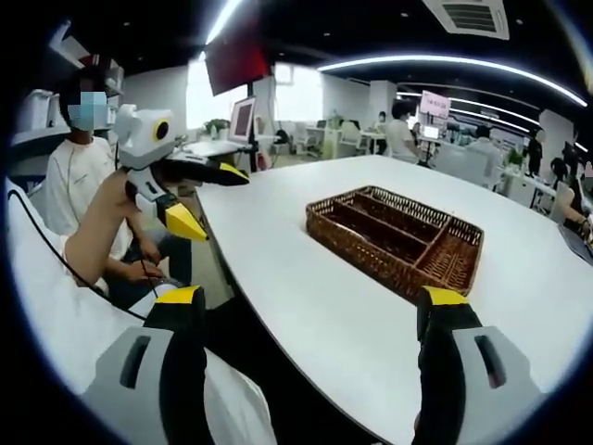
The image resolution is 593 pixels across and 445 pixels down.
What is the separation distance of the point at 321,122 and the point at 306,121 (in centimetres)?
47.9

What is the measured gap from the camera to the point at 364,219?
39.8 centimetres

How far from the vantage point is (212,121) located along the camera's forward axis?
2294 millimetres

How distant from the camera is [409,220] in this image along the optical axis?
399mm

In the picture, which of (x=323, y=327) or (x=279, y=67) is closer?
(x=323, y=327)

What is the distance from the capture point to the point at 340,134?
3.694 metres

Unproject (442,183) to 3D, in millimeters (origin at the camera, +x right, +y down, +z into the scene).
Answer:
(674, -121, 816)

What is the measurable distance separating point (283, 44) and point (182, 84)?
2.308 metres

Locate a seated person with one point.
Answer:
(79,176)

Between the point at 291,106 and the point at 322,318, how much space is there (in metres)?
5.028

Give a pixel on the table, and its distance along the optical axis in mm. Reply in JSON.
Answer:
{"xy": [306, 278], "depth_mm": 297}

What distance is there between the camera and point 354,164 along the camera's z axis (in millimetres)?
1041

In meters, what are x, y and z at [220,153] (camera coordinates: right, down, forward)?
(-0.389, -0.239, 0.791)

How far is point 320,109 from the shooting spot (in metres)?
4.877

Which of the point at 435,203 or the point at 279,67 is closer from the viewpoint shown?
the point at 435,203

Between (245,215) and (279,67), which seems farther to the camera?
(279,67)

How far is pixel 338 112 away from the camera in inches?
203.25

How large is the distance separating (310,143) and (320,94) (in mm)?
1543

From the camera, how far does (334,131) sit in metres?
3.743
